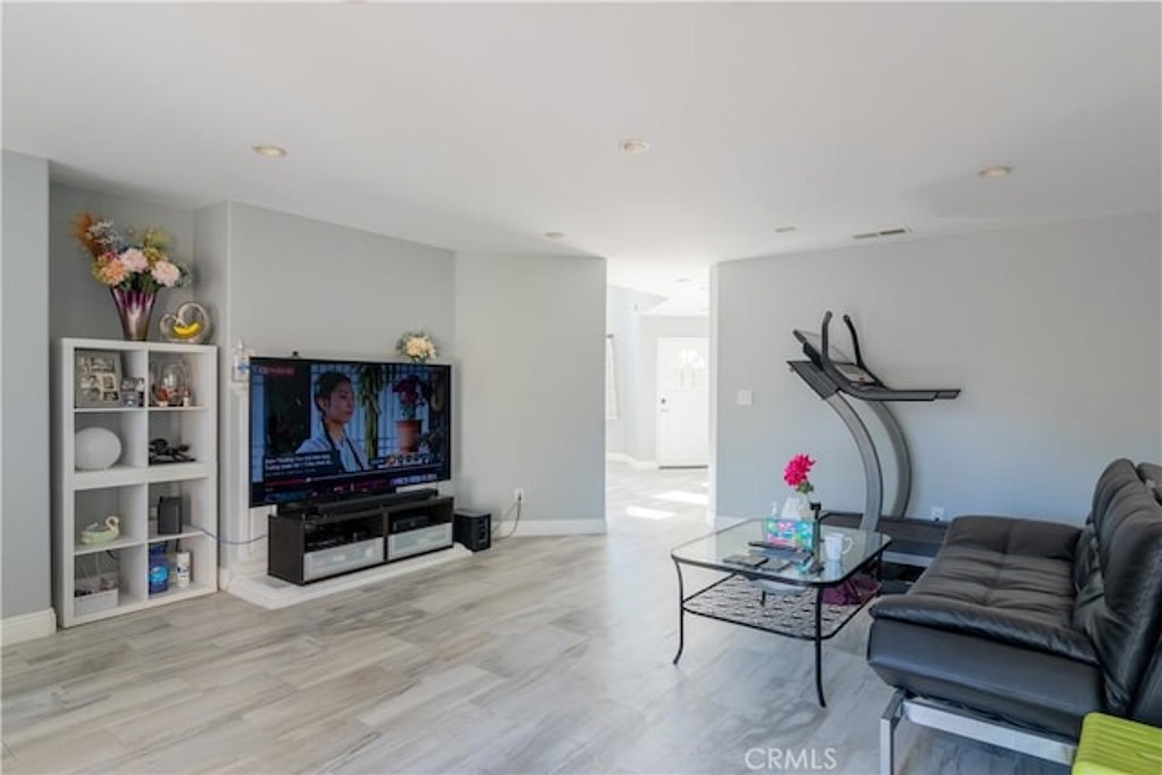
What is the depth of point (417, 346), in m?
4.721
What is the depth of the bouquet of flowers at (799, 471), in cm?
321.7
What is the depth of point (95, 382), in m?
3.475
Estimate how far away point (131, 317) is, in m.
3.613
